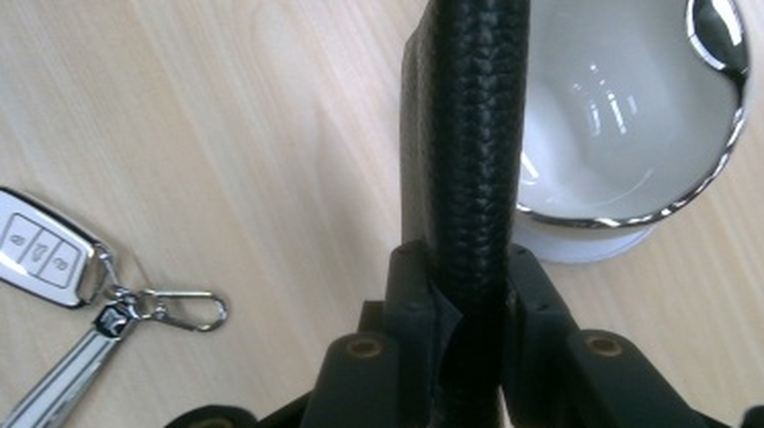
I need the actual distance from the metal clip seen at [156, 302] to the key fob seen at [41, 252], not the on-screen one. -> 5.5 cm.
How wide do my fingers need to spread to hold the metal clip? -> 1.9 cm.
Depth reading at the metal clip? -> 23.7 cm.
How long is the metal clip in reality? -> 4.6 cm.
